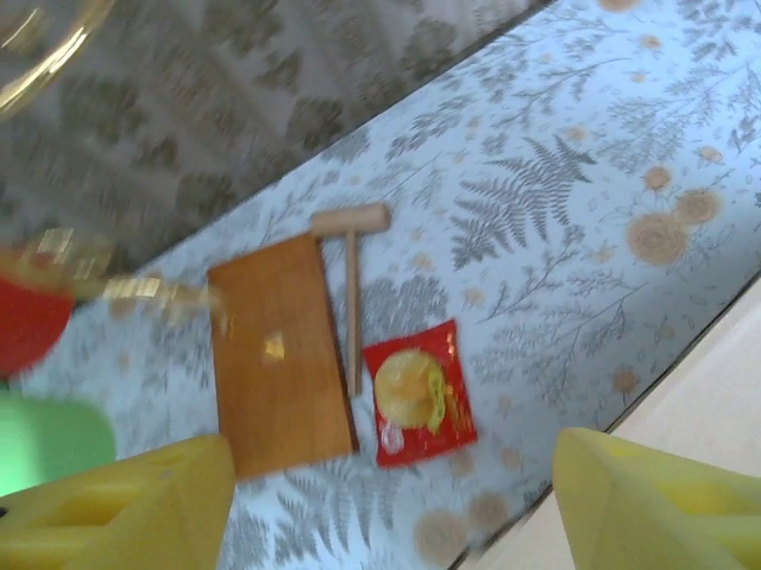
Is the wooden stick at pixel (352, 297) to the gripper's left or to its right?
left
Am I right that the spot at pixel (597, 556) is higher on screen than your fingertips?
no
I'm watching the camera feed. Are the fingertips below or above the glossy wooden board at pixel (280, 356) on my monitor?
below
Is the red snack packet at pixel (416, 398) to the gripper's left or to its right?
right
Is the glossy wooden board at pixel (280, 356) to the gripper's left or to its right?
left
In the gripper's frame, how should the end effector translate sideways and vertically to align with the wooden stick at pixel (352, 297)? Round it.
3 cm to the left and 12 cm down
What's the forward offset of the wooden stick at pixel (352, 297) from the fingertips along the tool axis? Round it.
around 30 cm
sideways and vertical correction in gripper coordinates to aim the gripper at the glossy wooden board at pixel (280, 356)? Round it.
10 cm to the left and 17 cm down
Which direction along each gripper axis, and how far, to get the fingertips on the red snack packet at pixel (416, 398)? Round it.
2 cm to the right, 17 cm down and 23 cm forward
